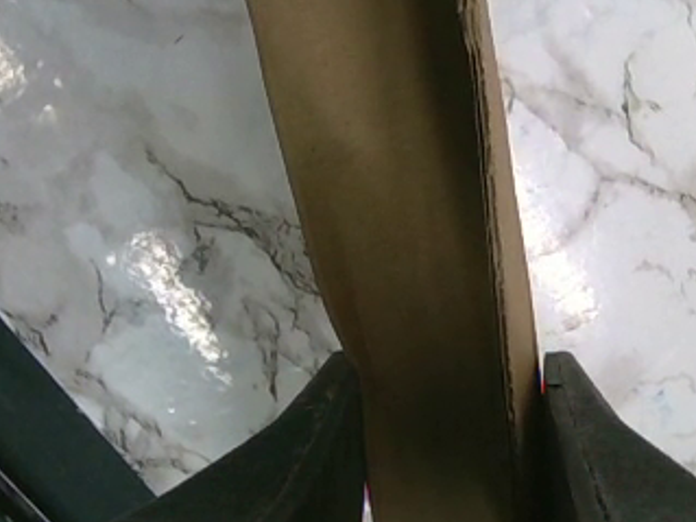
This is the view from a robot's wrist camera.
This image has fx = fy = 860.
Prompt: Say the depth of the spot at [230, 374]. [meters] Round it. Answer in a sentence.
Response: Looking through the camera, the spot at [230, 374] is about 0.27m away.

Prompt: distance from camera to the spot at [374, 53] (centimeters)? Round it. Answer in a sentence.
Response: In camera coordinates, the spot at [374, 53] has a depth of 12cm.

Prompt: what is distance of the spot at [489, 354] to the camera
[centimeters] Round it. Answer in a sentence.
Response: The distance between the lens and the spot at [489, 354] is 13cm.

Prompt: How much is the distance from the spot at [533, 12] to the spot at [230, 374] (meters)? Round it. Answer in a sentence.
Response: A straight line from the spot at [533, 12] to the spot at [230, 374] would be 0.14m long.

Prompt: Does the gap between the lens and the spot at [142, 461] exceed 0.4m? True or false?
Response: false

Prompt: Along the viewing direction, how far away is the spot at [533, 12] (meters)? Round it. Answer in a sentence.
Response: The distance between the lens and the spot at [533, 12] is 0.25m.

